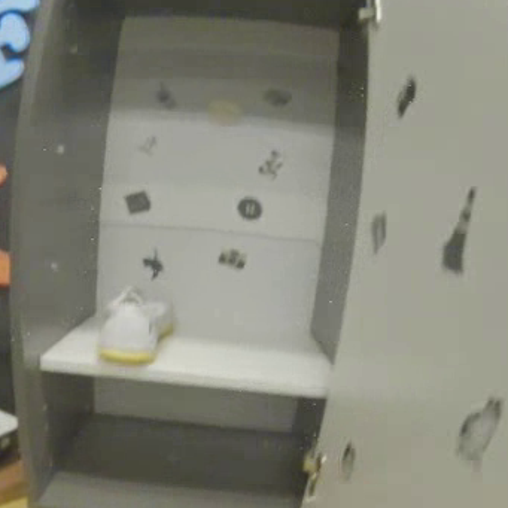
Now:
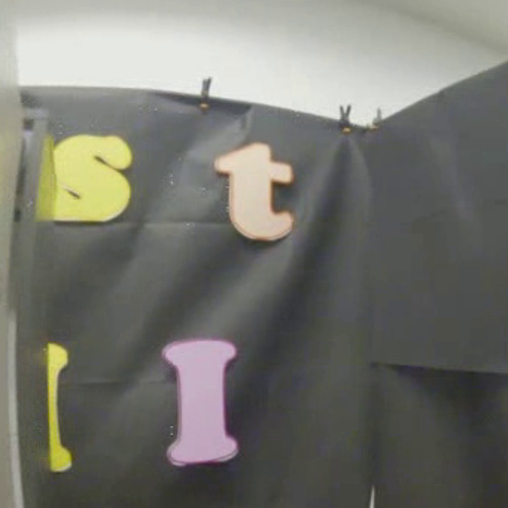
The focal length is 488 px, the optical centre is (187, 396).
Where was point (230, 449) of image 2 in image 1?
hidden
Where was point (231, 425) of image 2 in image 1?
hidden
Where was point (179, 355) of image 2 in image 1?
hidden
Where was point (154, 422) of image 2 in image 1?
hidden
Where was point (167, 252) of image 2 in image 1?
hidden
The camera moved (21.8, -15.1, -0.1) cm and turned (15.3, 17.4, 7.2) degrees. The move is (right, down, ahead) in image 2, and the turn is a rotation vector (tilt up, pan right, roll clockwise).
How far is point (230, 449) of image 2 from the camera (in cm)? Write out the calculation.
Same point in image 1: hidden, so can't triangulate
Estimated depth ≈ 113.2 cm
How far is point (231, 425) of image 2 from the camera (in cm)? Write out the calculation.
Same point in image 1: hidden, so can't triangulate
Estimated depth ≈ 113.0 cm
